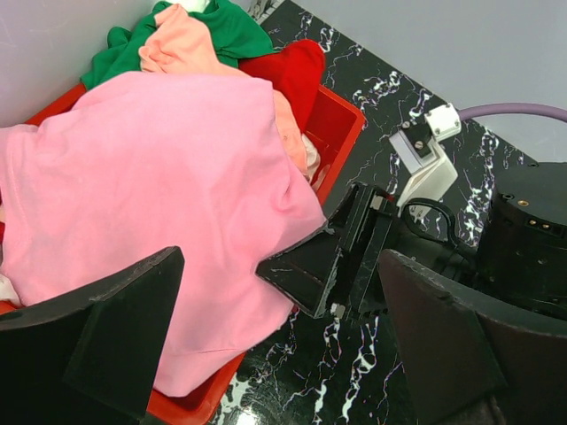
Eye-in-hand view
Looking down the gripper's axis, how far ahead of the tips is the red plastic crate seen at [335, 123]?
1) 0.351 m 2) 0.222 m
1
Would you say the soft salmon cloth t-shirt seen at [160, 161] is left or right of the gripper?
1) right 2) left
2
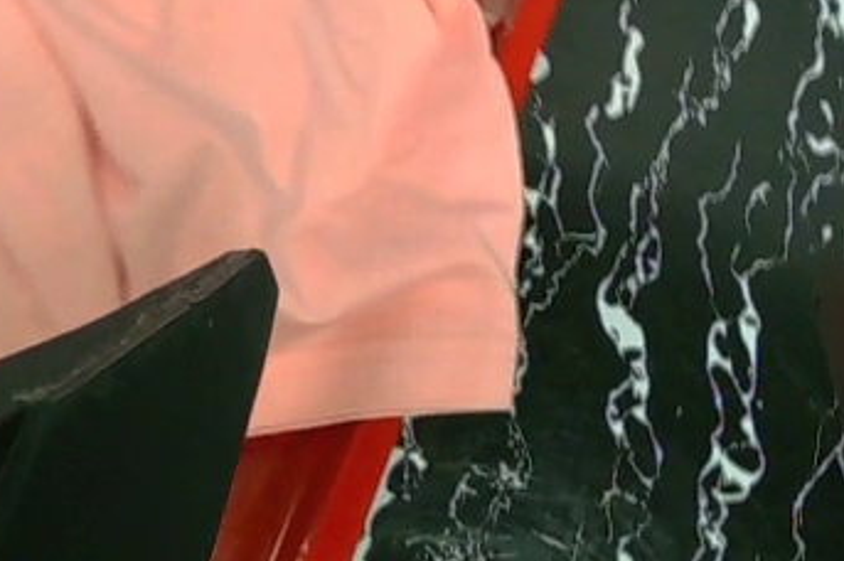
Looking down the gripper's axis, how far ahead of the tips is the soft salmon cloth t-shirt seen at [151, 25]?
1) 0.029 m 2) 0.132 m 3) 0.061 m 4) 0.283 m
2
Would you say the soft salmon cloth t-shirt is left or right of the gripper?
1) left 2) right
1
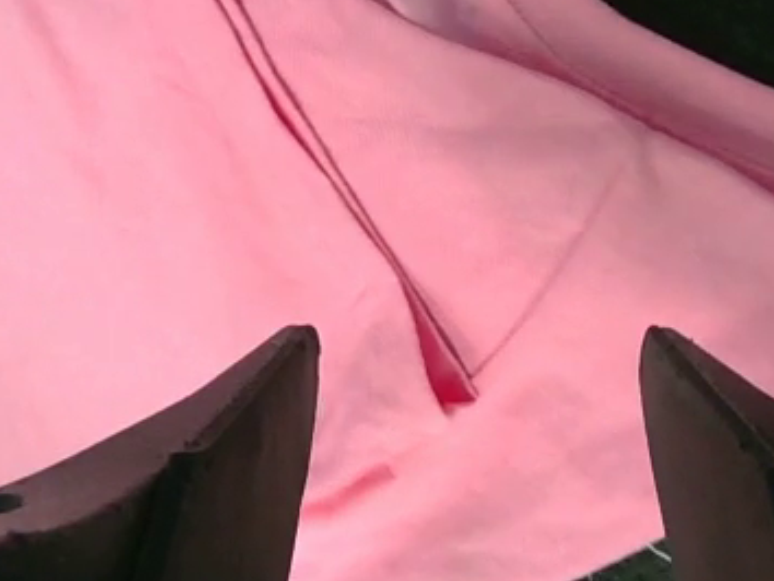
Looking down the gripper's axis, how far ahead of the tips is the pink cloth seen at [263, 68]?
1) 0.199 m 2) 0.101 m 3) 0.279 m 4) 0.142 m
2
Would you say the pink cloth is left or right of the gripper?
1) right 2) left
2
